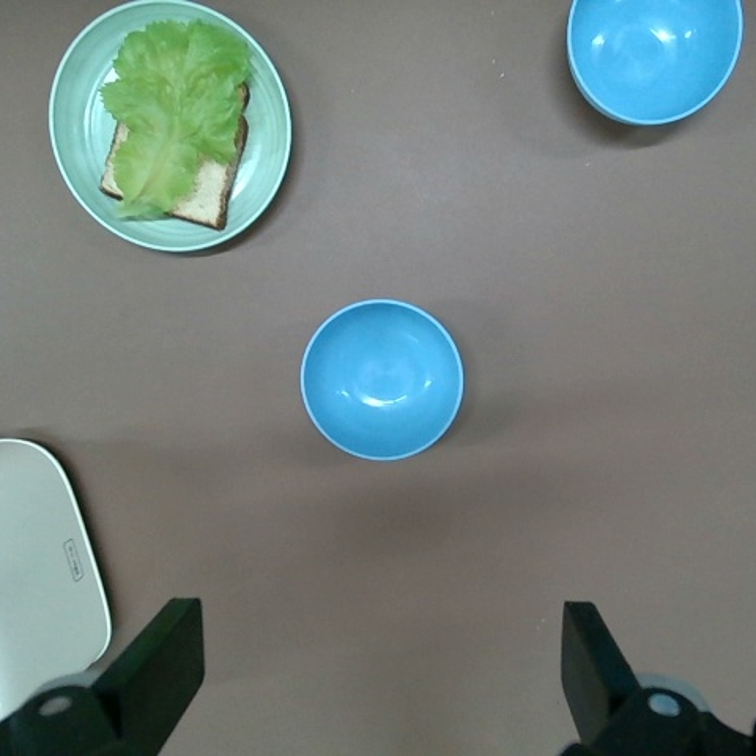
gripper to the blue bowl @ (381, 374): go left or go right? left
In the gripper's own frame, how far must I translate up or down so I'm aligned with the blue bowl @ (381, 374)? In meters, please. up 0.038 m
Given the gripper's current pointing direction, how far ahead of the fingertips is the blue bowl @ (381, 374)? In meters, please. 0.392 m
